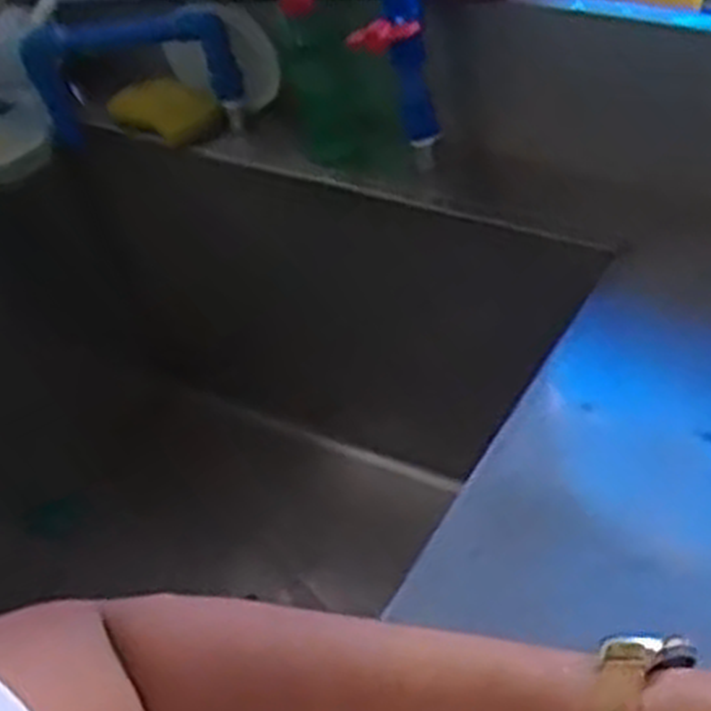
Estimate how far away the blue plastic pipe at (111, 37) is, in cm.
100.4
